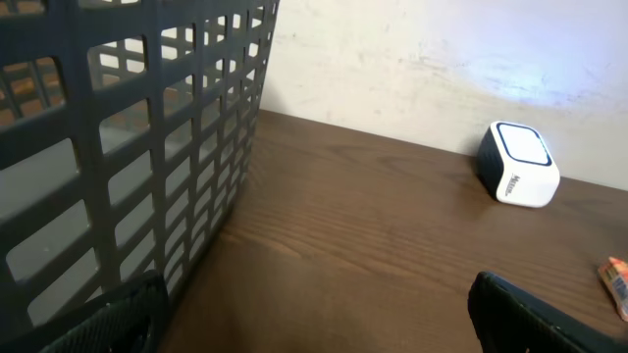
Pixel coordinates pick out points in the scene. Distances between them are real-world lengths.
Q1. How far does the point at (355,139) sit from the point at (346,93)?
A1. 0.088 meters

Q2. Estimate how far from the lens the point at (355,139) is.
A2. The camera is 0.580 meters from the point at (355,139).

Q3. Which one is less deep in the scene, the point at (346,93) or the point at (386,203)?
A3. Should be the point at (386,203).

Q4. How long would a straight line from the point at (128,308) to the point at (386,203) be?
A4. Around 0.380 meters, point to point.

Q5. Based on this photo, what's the distance between the point at (365,188) and the point at (573,56)?
A5. Straight line: 0.394 meters.

Q6. Is the camera more than 0.04 meters away from the point at (128,308)?
A6. Yes.

